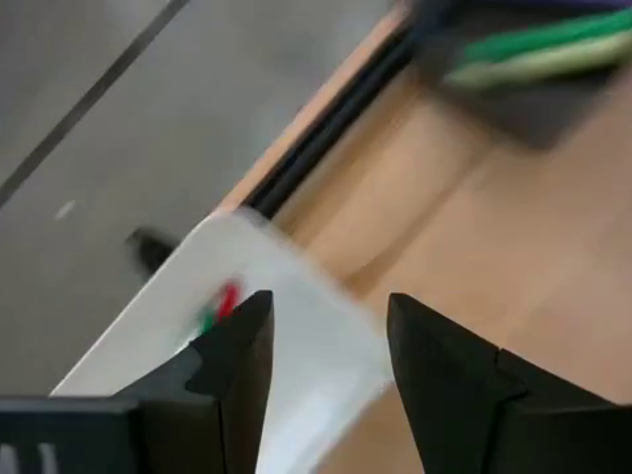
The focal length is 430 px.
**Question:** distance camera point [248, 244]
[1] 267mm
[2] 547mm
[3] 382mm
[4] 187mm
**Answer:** [1]

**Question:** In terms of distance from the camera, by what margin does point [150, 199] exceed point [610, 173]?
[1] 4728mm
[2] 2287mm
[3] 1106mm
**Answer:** [3]

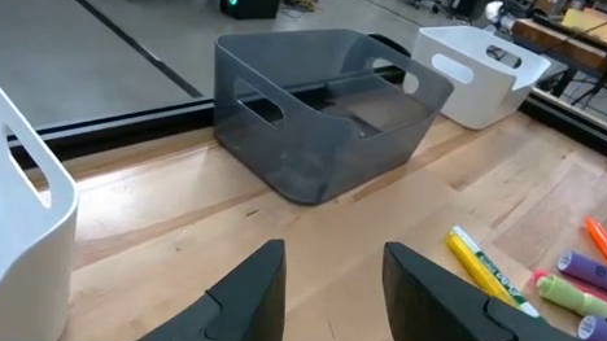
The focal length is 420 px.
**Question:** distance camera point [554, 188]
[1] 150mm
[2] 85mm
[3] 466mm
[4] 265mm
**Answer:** [3]

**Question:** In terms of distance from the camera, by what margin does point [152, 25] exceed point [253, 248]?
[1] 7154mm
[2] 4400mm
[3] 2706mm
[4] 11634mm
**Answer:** [3]

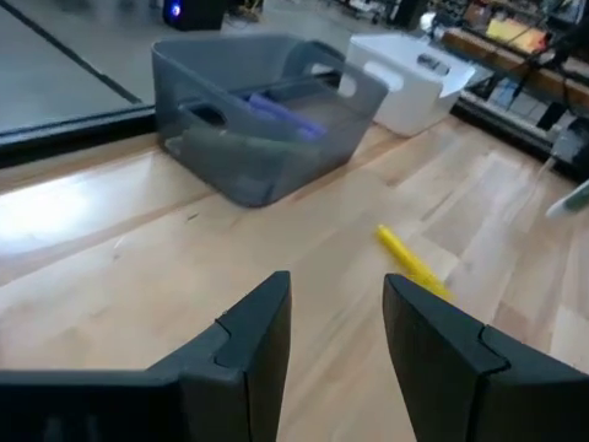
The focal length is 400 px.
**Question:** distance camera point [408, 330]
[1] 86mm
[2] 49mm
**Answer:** [1]

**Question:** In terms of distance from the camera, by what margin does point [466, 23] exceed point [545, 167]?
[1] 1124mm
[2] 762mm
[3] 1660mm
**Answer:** [1]

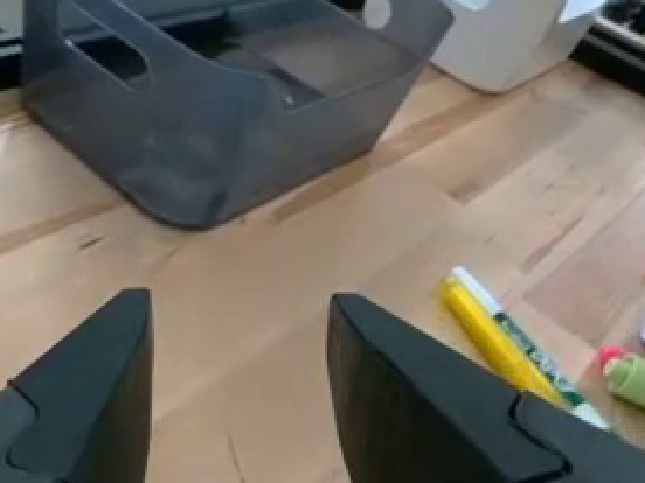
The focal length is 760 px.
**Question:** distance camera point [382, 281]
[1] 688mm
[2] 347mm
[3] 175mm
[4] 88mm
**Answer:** [2]

